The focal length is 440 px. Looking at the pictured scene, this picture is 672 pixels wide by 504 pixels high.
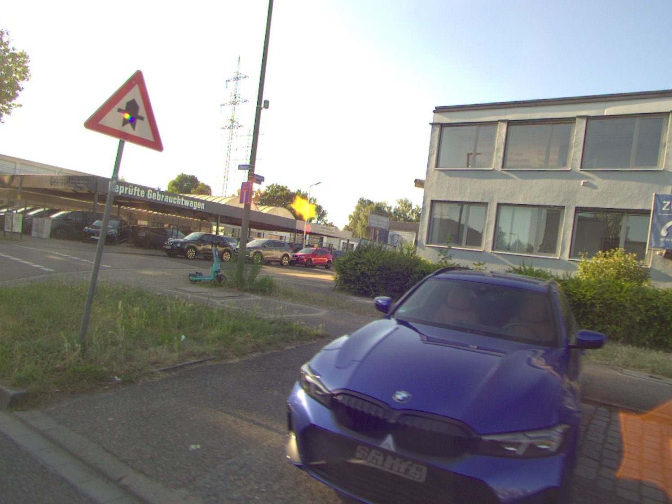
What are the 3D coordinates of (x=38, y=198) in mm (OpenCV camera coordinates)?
(-26806, -4587, 42476)

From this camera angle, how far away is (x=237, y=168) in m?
13.0

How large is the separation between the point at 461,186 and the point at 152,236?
2219 centimetres

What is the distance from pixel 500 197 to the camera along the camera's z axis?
55.6ft

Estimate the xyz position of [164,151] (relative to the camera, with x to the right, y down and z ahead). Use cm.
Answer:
(-199, -112, 539)

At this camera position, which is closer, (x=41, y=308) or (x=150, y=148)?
(x=150, y=148)

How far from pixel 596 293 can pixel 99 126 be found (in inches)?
411

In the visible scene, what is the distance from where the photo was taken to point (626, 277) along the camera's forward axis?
42.2ft

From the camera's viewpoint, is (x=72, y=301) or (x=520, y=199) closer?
(x=72, y=301)

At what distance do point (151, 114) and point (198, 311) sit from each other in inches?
160

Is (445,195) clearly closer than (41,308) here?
No

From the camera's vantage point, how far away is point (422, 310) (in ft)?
14.9

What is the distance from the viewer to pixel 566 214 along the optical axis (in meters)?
15.5

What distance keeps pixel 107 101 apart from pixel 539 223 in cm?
1518

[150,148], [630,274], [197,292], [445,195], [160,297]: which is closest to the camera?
[150,148]

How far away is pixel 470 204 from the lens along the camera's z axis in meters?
17.8

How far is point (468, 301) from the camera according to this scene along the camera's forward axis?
181 inches

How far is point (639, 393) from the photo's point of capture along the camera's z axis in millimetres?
5461

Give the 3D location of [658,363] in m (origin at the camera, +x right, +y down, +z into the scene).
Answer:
(5.83, 1.94, 7.53)

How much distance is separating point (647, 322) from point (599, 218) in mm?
8176

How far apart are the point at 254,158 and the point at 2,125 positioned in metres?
30.8

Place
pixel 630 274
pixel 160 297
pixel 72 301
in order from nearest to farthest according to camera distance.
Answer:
pixel 72 301, pixel 160 297, pixel 630 274

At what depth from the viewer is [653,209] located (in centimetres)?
1395
